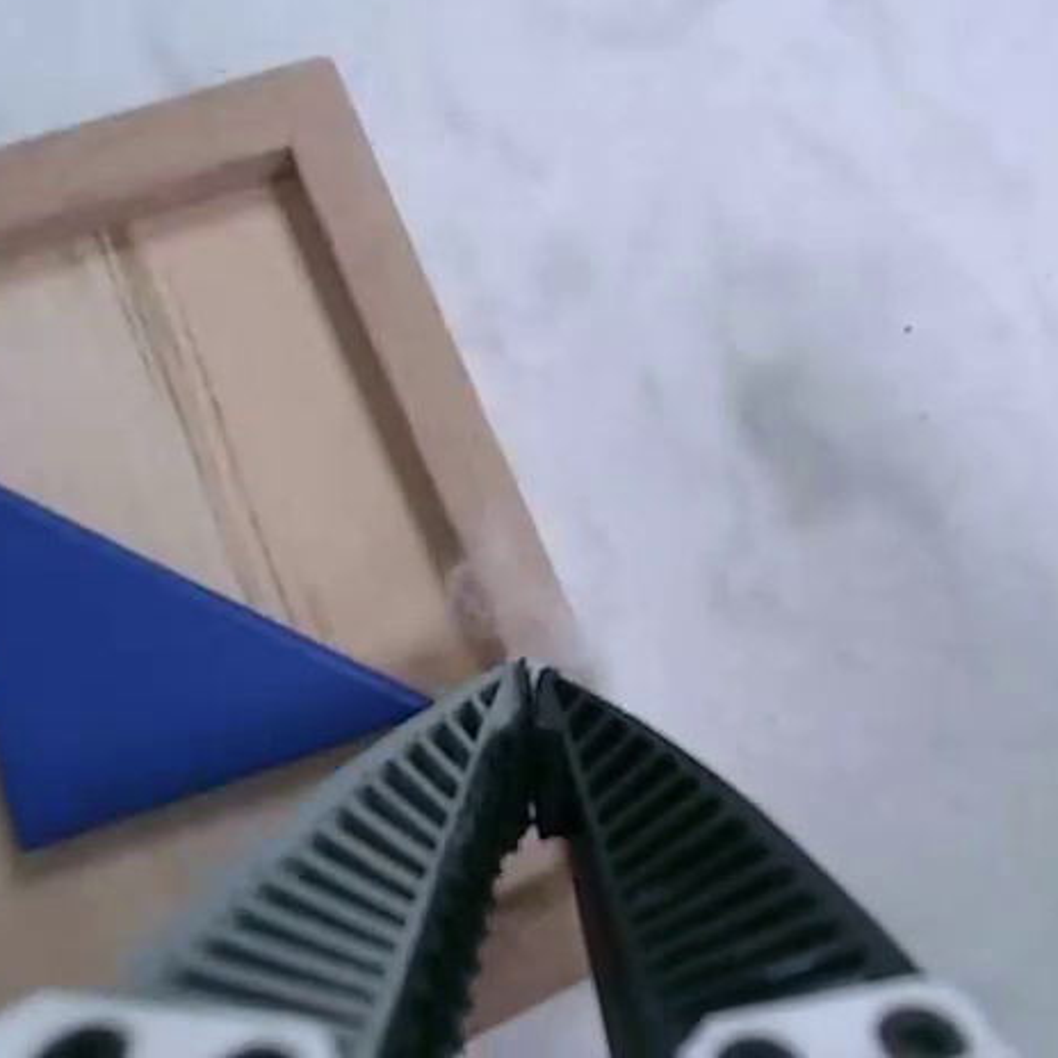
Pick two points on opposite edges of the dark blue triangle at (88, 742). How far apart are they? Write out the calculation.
True span ~ 3.6 cm
Endpoints: (36, 849), (172, 573)
Span in pixels = sqrt((172 - 36)**2 + (849 - 573)**2) = 308 px
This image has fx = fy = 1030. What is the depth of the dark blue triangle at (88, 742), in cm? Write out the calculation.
Distance from the camera = focal length * true span / span in pixels = 1030 * 3.6 / 308 = 12.0 cm
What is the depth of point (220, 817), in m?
0.128
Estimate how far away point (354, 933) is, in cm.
8.5
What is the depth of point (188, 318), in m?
0.136
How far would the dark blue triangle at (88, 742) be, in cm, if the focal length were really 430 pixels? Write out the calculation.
Distance from the camera = focal length * true span / span in pixels = 430 * 3.6 / 308 = 5.0 cm
